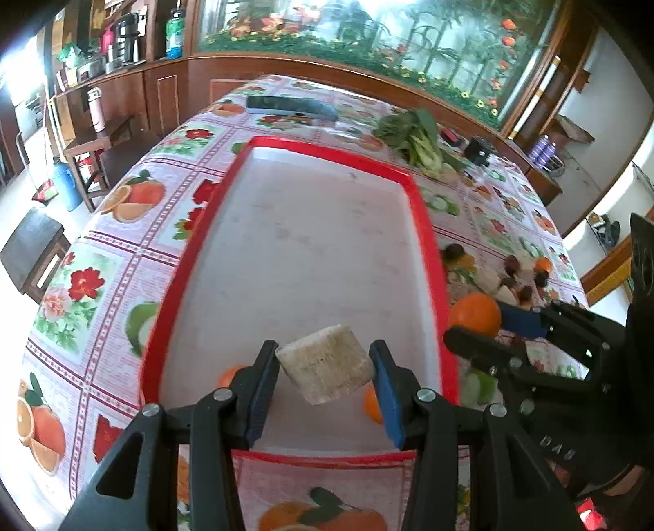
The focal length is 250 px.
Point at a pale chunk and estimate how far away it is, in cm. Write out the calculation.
Position in the image: (325, 364)
Opposite edges: (292, 381), (362, 347)
Apparent span = √((362 − 292)² + (381 − 347)²) = 78 px
True span ≈ 3.2 cm
Distance from the camera = focal length × true span ÷ apparent span = 250 × 3.2 ÷ 78 = 10.3 cm
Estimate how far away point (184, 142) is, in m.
0.252
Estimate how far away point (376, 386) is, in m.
0.099
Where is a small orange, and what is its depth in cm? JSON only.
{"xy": [478, 312], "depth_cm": 12.6}
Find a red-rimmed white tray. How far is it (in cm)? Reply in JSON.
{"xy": [307, 238], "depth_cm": 22.0}
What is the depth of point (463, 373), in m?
0.189
